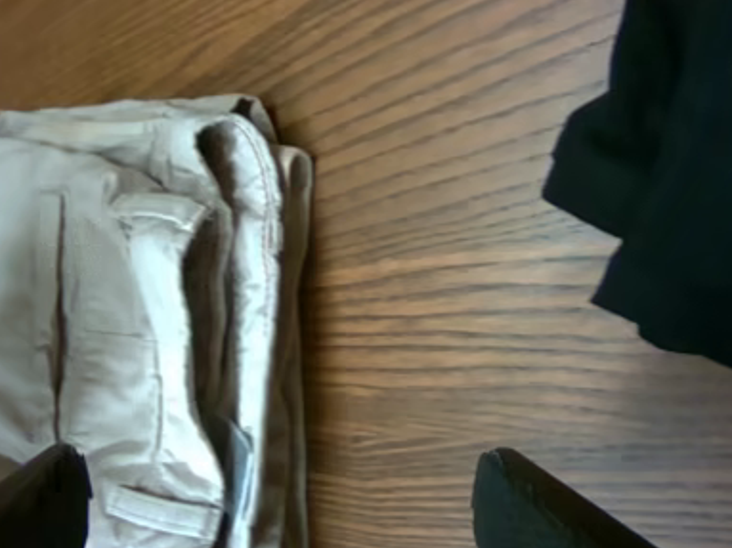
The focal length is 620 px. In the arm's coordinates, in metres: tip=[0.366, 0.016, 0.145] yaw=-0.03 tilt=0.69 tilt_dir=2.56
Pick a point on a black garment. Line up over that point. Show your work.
Black garment: pixel (729, 153)
Spot straight below the gripper: (531, 320)
Gap right in the image ≈ 0.054 m
Gap up in the image ≈ 0.056 m
Image right, in the arm's axes = (cos(yaw), sin(yaw)) = (cos(-0.03), sin(-0.03)) = (1.000, -0.030)
Image up, in the arm's axes = (-sin(yaw), cos(yaw)) = (0.030, 1.000)
Move = gap right * image right + gap up * image up = 0.054 * (1.000, -0.030) + 0.056 * (0.030, 1.000) = (0.056, 0.054) m
New position = tip + move = (0.366, 0.016) + (0.056, 0.054) = (0.422, 0.070) m
Distance to move = sqrt(0.056^2 + 0.054^2) = 0.078 m
Lined up before the move (within 0.02 m)? 0.078 >= 0.02, so no
